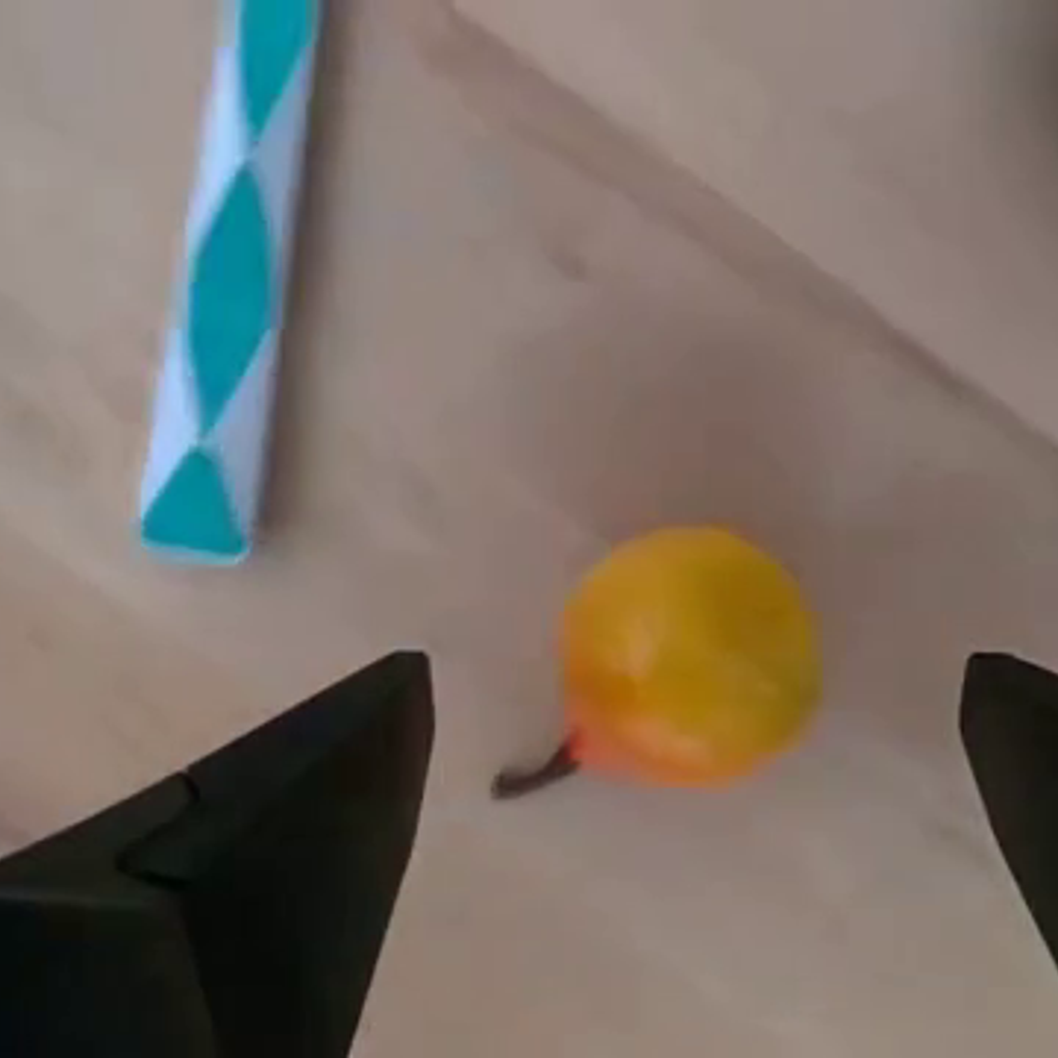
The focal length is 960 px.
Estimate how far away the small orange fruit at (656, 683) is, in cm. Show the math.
True span ≈ 2.9 cm
Endpoints: (648, 534), (662, 786)
Apparent span = sqrt((662 - 648)^2 + (786 - 534)^2) = 252 px
Depth = focal length * true span / apparent span = 960 * 2.9 / 252 = 11.0 cm
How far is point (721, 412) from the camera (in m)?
0.125
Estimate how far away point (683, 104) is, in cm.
12.0
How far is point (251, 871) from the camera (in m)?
0.065
